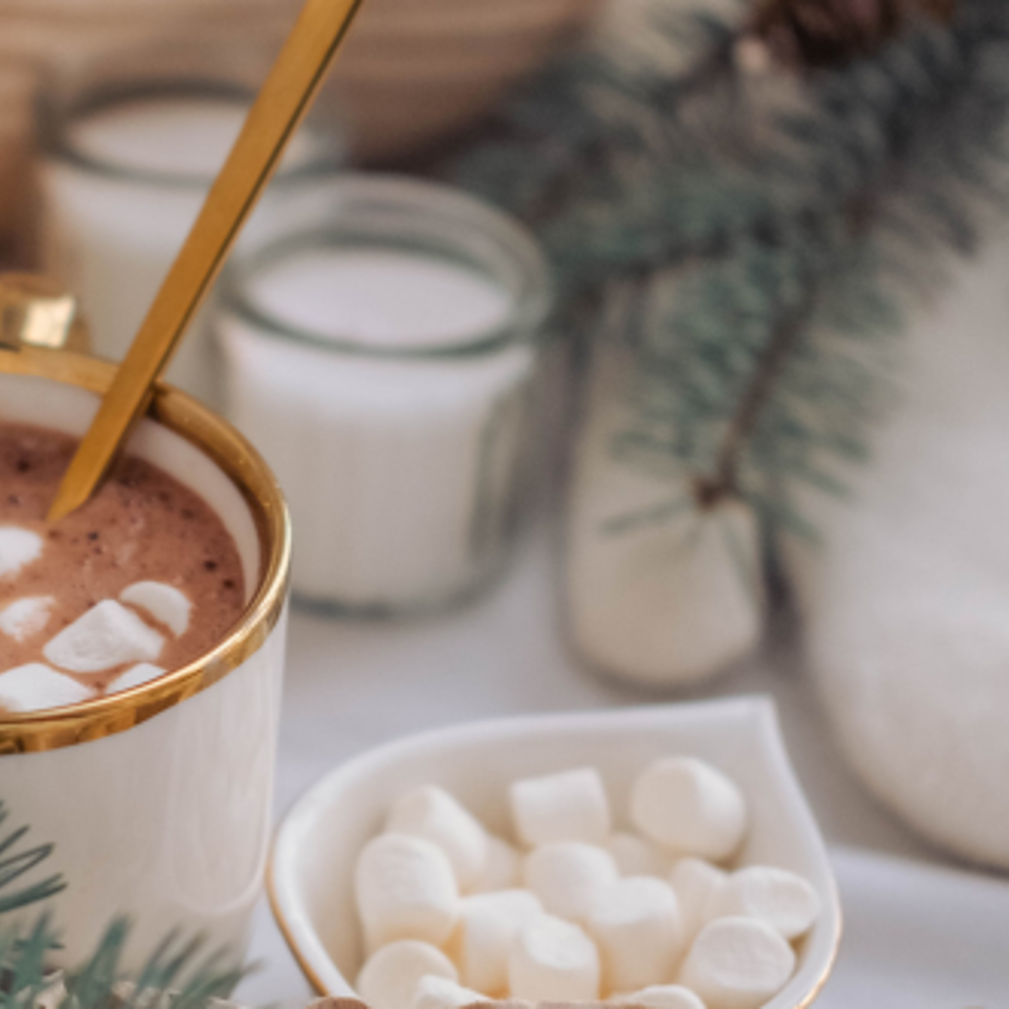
**Question:** Could you check which is nearer to the camera, the glass jar at pixel [389, 383] or the marshmallow at pixel [34, 689]?
**Answer:** Closer: the marshmallow

**Question:** I'd like the distance from the camera to the white ceramic bowl.
**Answer:** I'd estimate 36.7cm.

**Question:** With the white mug at pixel [53, 768] as zero, what's the depth of the point at [952, 162]?
**Answer:** I'd say 18.7cm.

